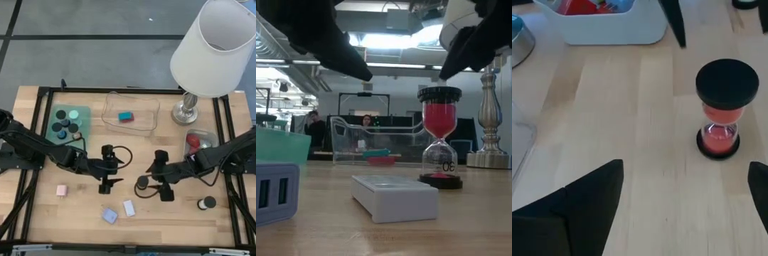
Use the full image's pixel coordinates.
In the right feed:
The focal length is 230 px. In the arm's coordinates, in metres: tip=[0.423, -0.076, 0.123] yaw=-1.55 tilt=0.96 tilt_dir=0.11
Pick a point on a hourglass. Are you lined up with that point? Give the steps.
Hourglass: at (725, 106)
Going straight down, the gripper lands at: (693, 229)
Gap right in the image: about 0.031 m
Gap up in the image: about 0.061 m
Image right, in the arm's axes = (cos(yaw), sin(yaw)) = (cos(-1.55), sin(-1.55)) = (0.021, -1.000)
Image up, in the arm's axes = (-sin(yaw), cos(yaw)) = (1.000, 0.021)
Move = gap right * image right + gap up * image up = 0.031 * (0.021, -1.000) + 0.061 * (1.000, 0.021) = (0.062, -0.030) m
New position = tip + move = (0.423, -0.076) + (0.062, -0.030) = (0.485, -0.106) m
Distance to move = sqrt(0.062^2 + (-0.030)^2) = 0.069 m
Lined up (within 0.02 m)? 0.069 >= 0.02, so no
